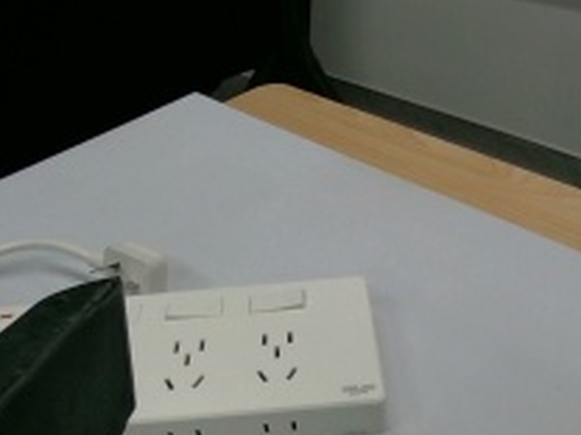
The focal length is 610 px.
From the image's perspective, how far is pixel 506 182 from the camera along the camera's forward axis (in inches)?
18.45

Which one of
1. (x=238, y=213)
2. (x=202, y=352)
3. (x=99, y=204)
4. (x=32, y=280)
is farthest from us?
(x=99, y=204)

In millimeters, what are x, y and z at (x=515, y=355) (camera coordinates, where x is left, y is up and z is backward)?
(-117, -72, -303)

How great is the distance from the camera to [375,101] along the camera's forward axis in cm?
176.6

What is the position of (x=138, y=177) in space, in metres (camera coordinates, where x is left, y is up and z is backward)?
(0.119, 0.031, -0.494)

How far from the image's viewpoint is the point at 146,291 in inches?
13.66

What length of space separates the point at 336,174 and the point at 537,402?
9.38 inches

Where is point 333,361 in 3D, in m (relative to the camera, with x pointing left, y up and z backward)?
(-0.021, -0.069, -0.284)

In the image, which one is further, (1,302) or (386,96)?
(386,96)

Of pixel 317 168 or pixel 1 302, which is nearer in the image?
pixel 1 302

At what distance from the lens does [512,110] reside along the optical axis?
1.487 meters

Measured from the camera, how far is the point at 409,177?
49.0 centimetres

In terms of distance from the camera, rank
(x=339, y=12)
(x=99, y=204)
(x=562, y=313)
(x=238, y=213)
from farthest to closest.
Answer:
(x=339, y=12) → (x=99, y=204) → (x=238, y=213) → (x=562, y=313)

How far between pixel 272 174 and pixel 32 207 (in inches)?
7.16

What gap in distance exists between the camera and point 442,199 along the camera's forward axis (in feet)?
1.392

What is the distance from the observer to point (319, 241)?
1.313 ft

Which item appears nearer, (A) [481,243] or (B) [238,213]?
(A) [481,243]

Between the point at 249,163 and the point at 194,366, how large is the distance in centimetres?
23.2

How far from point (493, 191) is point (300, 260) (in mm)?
174

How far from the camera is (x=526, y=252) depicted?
369 millimetres

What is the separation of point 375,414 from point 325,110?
385mm

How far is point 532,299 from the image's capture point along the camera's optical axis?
0.335m

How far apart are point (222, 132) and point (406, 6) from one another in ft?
3.861
